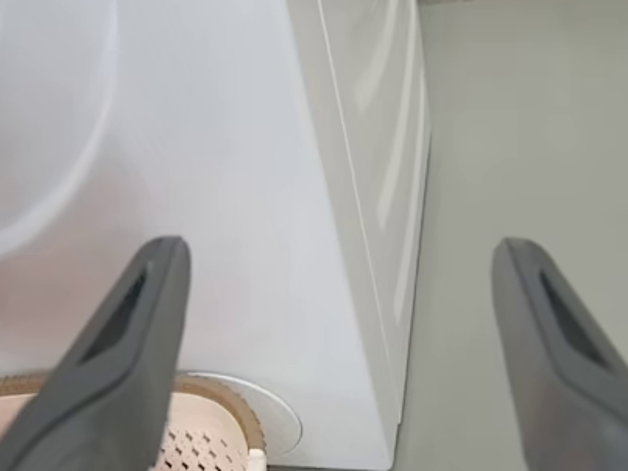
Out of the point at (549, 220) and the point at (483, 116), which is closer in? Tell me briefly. I'd say the point at (549, 220).
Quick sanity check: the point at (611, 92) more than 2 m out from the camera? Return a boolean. false
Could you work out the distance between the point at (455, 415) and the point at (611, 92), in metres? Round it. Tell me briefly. Straight line: 0.47 m.
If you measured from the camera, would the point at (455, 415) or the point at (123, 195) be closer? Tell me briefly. Going with the point at (123, 195).
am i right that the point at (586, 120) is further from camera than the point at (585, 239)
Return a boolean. true
